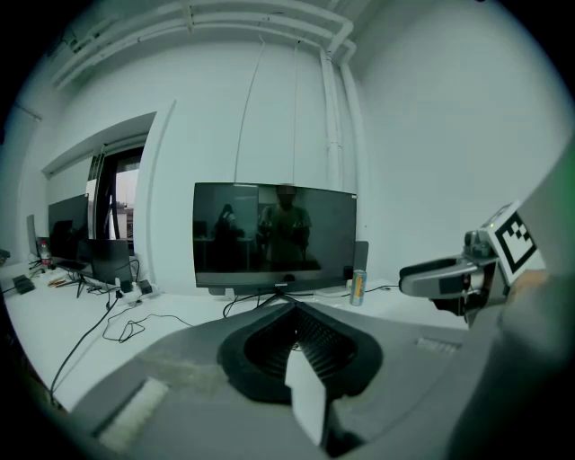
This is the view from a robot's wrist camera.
The picture puts the spot at <169, 278> at a depth of 54 centimetres.
The z-distance from the camera to the spot at <347, 243> is 52 centimetres.
The distance from the camera to the spot at <327, 199> is 49 centimetres.
From the viewpoint of this photo, the spot at <291, 196> is 46 centimetres away.
The distance from the camera to the spot at <324, 349> is 7 centimetres.
From the viewpoint of this photo, the spot at <233, 294> is 52 centimetres away.
Between the spot at <327, 199> and the spot at <291, 196>, the distance is 14 centimetres.
Judging by eye, the spot at <293, 121> is 67 centimetres from the camera.
